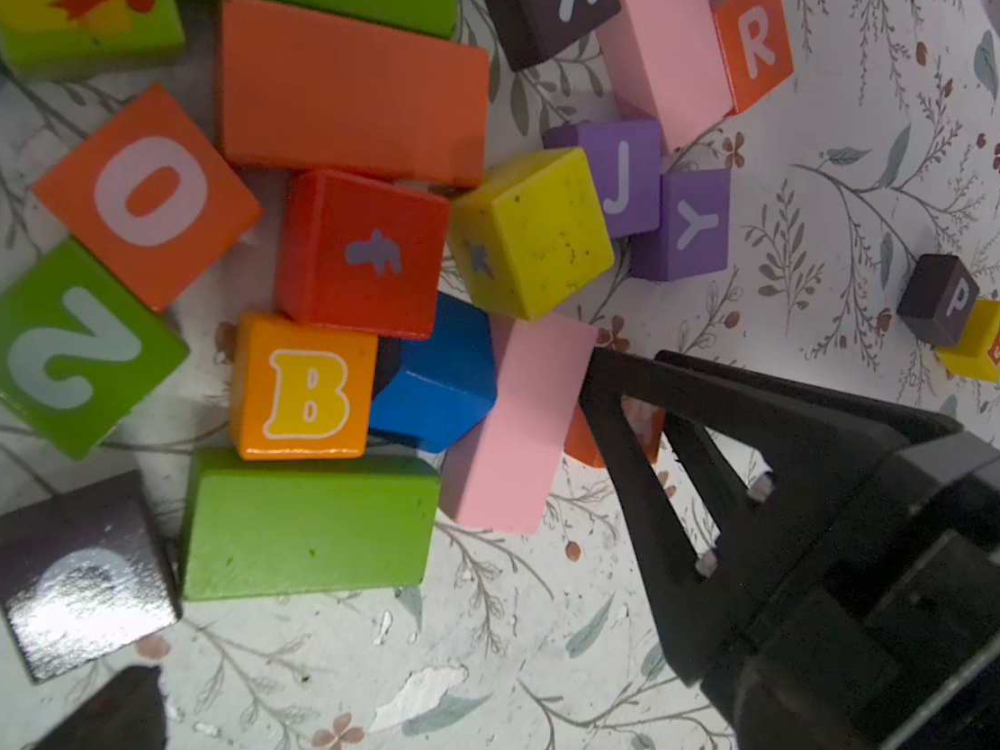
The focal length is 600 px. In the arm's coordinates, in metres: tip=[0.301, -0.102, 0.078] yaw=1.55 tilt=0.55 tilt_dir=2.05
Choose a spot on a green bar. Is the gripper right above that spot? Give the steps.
Green bar: pixel (306, 537)
Spot straight below the gripper: (349, 528)
Gap right in the image ≈ -0.010 m
Gap up in the image ≈ 0.001 m
Image right, in the arm's axes = (cos(yaw), sin(yaw)) = (cos(1.55), sin(1.55)) = (0.021, 1.000)
Image up, in the arm's axes = (-sin(yaw), cos(yaw)) = (-1.000, 0.021)
Move = gap right * image right + gap up * image up = -0.010 * (0.021, 1.000) + 0.001 * (-1.000, 0.021) = (-0.001, -0.010) m
Goal = tip + move = (0.301, -0.102) + (-0.001, -0.010) = (0.300, -0.112) m
Distance to move = sqrt((-0.001)^2 + (-0.010)^2) = 0.010 m
Lined up (within 0.02 m)? 0.010 < 0.02, so yes
